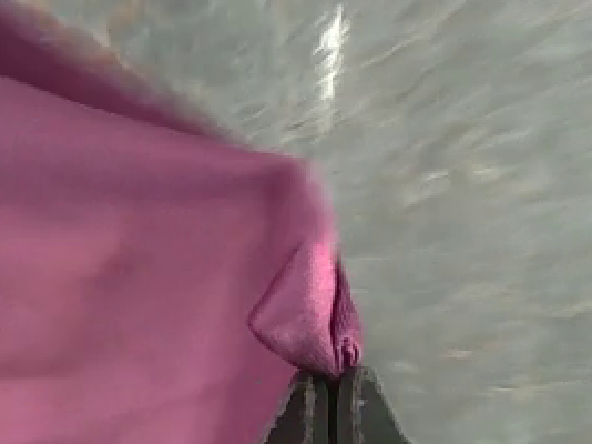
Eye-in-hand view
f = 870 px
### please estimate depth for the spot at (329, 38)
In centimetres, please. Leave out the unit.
31.8

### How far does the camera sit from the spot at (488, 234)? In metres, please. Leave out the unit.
0.383

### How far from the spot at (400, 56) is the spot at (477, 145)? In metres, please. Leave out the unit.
0.057

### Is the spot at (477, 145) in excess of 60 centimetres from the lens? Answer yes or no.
No.

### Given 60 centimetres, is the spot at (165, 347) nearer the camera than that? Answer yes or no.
Yes.

